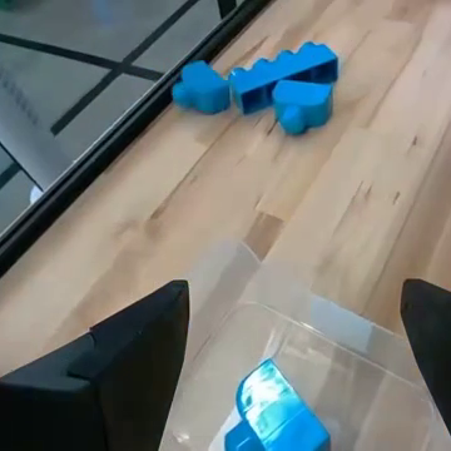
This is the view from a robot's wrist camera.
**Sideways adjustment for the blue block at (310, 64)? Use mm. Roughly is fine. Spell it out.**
right by fifty millimetres

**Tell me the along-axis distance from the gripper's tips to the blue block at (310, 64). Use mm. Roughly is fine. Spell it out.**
four hundred fifteen millimetres

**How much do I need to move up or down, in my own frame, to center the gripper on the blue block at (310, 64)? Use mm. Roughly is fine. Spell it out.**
up by seventy-five millimetres

